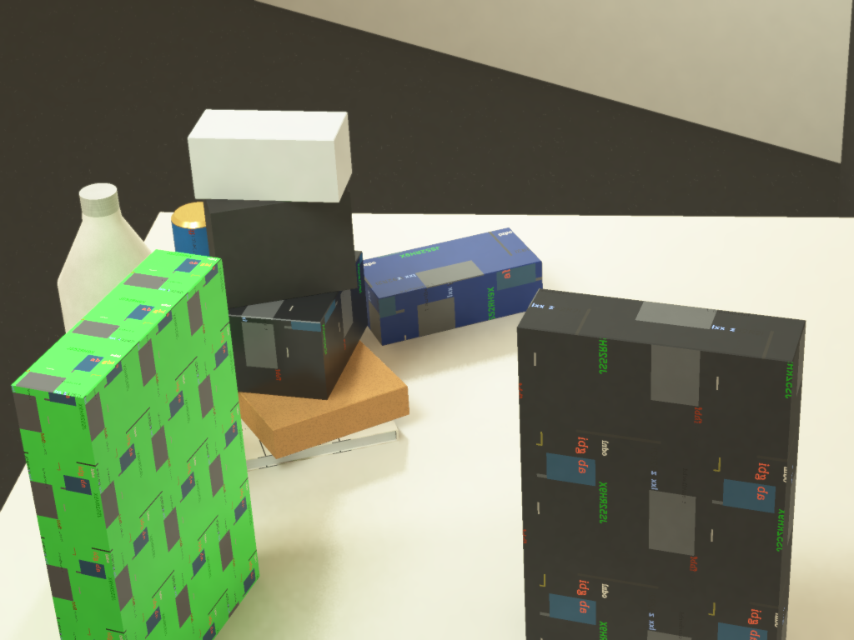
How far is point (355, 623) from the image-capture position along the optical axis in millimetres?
1467

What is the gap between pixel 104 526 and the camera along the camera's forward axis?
126.6 centimetres

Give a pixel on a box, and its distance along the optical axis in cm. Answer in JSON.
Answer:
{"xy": [449, 285], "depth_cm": 183.7}

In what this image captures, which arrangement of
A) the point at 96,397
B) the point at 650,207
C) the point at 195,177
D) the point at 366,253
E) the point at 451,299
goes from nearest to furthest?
1. the point at 96,397
2. the point at 195,177
3. the point at 451,299
4. the point at 366,253
5. the point at 650,207

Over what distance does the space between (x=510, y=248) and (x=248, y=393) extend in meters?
0.35

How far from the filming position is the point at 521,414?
1328 millimetres

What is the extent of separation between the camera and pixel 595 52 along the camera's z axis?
4.30m

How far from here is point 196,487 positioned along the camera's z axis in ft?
4.56

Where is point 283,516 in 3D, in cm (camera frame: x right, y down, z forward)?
(-12.5, 17.2, 159.9)

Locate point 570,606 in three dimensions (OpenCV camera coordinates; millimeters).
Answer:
(110, 220, 1402)

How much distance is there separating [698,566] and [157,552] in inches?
15.69

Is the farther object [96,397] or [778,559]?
[778,559]

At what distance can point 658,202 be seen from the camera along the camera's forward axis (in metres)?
3.85

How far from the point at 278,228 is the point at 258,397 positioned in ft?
0.53

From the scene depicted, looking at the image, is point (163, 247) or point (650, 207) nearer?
point (163, 247)

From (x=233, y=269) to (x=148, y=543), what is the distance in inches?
14.88

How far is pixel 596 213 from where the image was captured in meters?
3.81

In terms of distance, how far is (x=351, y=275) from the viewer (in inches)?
65.93
